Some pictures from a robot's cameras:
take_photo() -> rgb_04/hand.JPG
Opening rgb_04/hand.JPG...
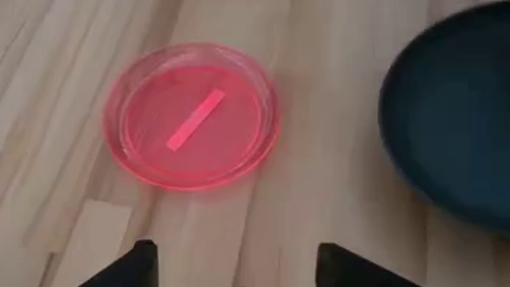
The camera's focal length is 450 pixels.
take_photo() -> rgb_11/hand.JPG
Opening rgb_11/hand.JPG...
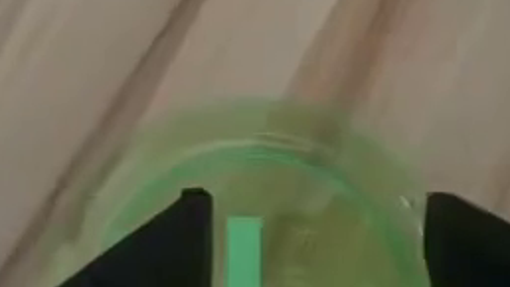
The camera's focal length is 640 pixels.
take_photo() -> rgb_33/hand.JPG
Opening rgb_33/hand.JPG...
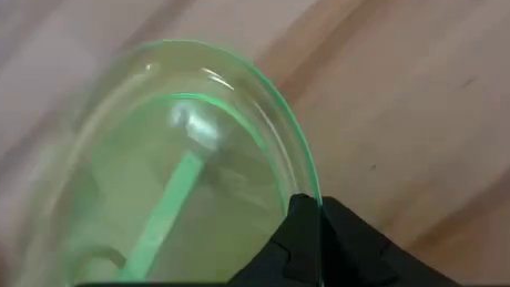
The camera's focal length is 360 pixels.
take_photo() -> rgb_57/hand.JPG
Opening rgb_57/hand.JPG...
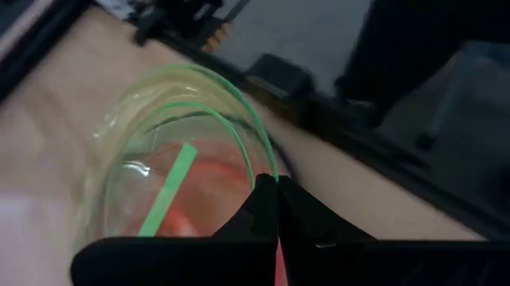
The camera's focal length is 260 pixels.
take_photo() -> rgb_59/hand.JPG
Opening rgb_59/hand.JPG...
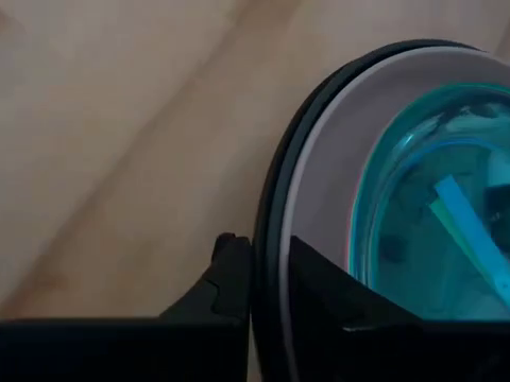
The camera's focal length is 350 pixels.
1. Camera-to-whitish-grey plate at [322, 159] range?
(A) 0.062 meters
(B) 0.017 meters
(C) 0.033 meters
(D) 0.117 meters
(D)
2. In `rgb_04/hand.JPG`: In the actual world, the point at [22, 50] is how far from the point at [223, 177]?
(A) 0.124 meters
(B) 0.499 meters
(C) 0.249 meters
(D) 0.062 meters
(C)
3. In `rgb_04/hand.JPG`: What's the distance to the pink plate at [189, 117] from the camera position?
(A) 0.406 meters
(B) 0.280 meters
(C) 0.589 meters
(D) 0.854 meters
(A)
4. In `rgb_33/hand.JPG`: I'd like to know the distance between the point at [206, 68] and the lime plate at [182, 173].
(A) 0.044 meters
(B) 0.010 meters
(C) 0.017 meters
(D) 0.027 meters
(A)
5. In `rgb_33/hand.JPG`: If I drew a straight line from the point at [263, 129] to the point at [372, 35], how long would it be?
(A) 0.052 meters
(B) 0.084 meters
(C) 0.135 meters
(A)
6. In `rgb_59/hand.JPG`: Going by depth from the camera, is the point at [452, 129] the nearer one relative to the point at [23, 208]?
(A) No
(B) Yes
(A)
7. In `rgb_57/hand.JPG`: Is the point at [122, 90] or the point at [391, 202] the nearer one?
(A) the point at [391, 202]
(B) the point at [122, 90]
(A)
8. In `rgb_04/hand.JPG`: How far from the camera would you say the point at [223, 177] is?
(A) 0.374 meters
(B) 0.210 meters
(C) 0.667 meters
(A)
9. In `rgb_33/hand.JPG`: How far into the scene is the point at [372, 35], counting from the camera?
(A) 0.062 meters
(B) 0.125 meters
(B)
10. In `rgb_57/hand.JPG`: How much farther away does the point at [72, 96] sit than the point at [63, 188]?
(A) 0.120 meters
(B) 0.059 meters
(B)
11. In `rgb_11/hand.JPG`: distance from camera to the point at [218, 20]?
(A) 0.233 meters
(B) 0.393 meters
(A)
